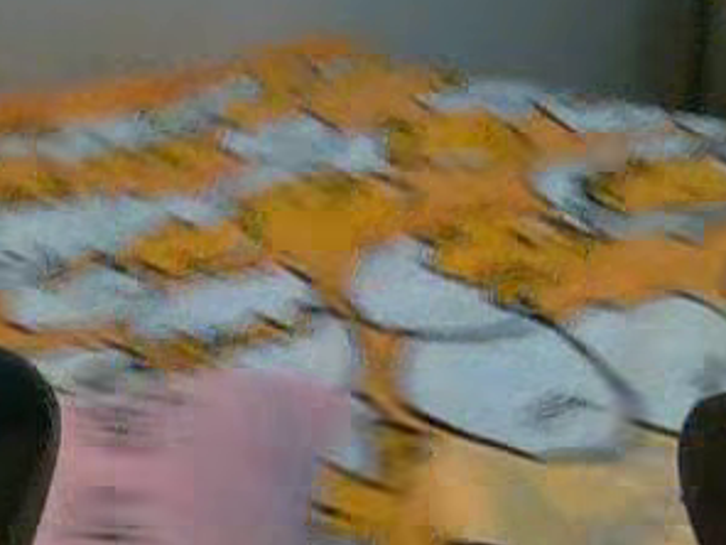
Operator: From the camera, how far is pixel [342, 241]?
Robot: 71.9 centimeters
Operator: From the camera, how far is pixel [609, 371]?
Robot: 53.2 centimeters
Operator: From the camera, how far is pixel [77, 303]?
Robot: 65.9 centimeters
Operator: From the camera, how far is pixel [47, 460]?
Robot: 9.9 centimeters
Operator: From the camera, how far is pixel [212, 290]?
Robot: 66.4 centimeters
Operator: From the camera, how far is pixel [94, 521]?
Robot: 21.3 centimeters
